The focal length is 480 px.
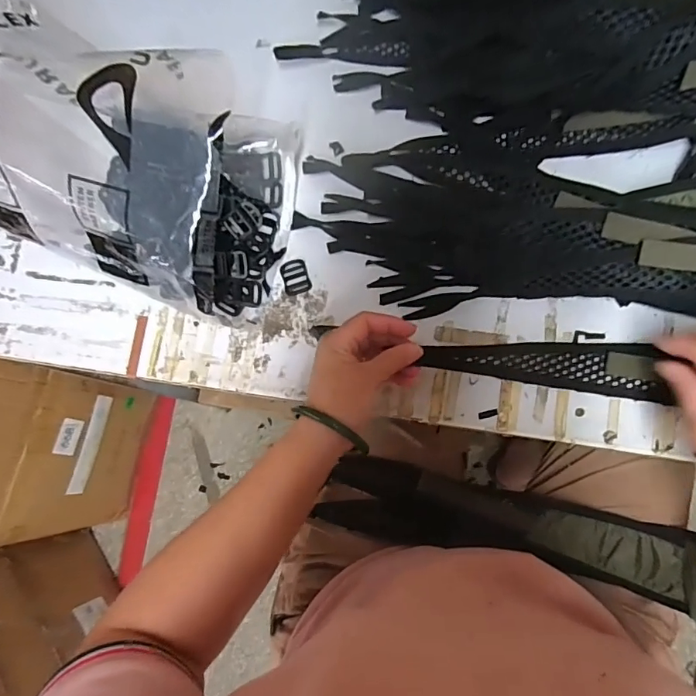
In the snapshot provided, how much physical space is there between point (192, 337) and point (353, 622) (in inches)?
12.91

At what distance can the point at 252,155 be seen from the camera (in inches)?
19.92

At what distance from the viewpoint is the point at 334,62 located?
53.4 centimetres

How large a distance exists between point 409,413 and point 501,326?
12.1cm

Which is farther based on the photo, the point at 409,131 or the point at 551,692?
the point at 409,131

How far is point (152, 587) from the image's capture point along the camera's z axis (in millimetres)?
330

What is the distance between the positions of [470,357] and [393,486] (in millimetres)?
165

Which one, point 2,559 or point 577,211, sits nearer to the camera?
point 577,211

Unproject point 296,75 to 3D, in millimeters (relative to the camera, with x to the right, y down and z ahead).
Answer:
(-48, -271, 536)

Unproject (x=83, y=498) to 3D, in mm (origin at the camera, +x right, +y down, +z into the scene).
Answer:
(-552, 324, 1029)

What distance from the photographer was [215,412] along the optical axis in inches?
50.14

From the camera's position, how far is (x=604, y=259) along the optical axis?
1.358ft

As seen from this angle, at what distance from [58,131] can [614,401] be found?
603 millimetres

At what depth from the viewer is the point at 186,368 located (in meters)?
0.50

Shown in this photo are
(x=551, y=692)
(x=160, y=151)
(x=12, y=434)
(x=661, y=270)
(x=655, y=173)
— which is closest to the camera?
(x=551, y=692)

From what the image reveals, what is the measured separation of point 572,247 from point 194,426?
1049mm

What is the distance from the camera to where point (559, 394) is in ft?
1.42

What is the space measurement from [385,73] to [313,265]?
0.20m

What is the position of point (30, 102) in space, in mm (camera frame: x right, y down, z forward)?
(-295, -225, 513)

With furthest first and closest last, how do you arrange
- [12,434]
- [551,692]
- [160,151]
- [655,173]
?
[12,434] > [160,151] > [655,173] > [551,692]

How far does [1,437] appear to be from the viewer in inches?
33.21

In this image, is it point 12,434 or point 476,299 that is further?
point 12,434

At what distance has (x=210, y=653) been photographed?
1.107 feet
